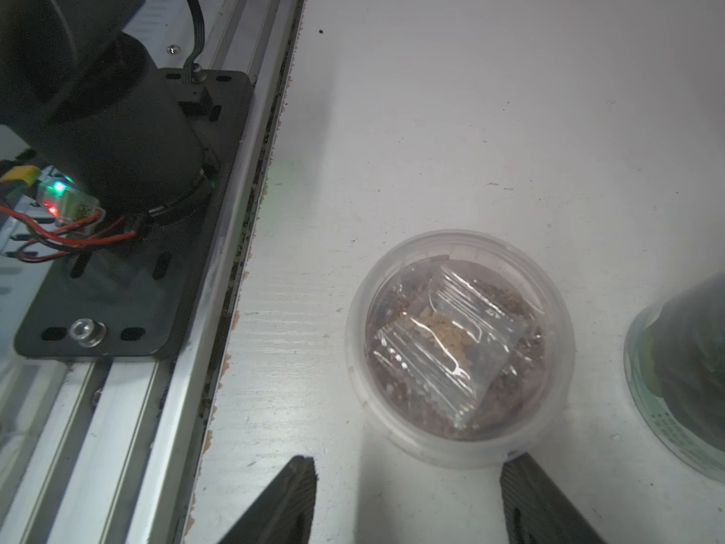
camera to point column 721, row 347 distance pls
1) 7.7 inches
2) 3.7 inches
2) 3.7 inches
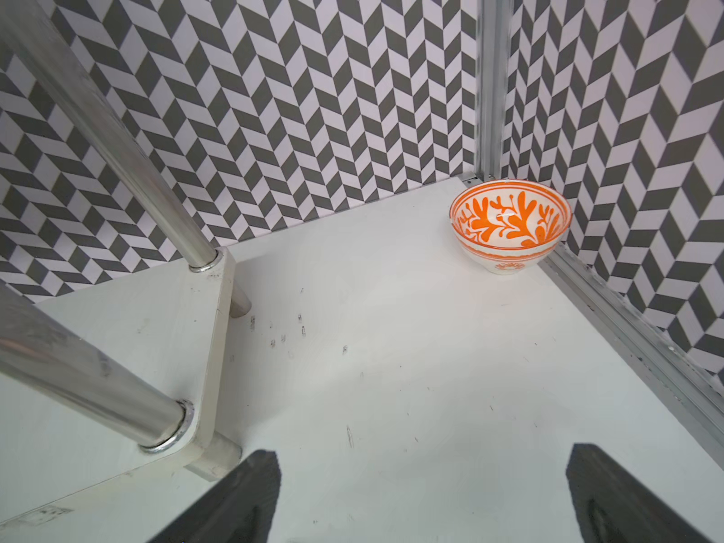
camera to point column 193, row 346 distance pls
1) 20.7 inches
2) 14.1 inches
3) 9.6 inches
4) 6.5 inches
3) 9.6 inches
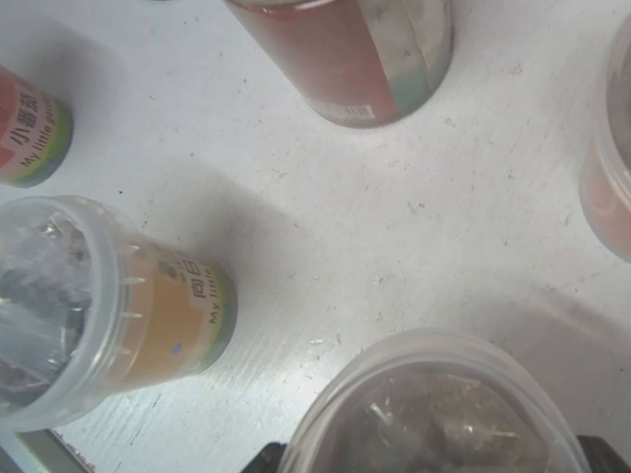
camera to point column 44, row 464 distance pls
1) 17.3 inches
2) 8.1 inches
2) 8.1 inches
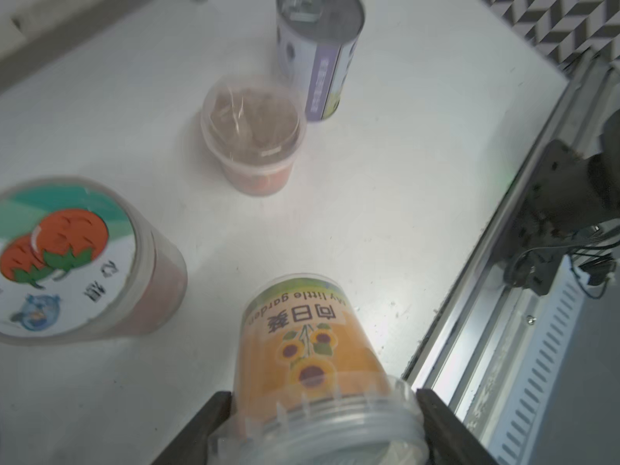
camera to the tomato-lidded jar near column 41, row 257 distance pls
1) 41.9 inches
2) 21.0 inches
3) 5.3 inches
4) 10.6 inches
3) 5.3 inches
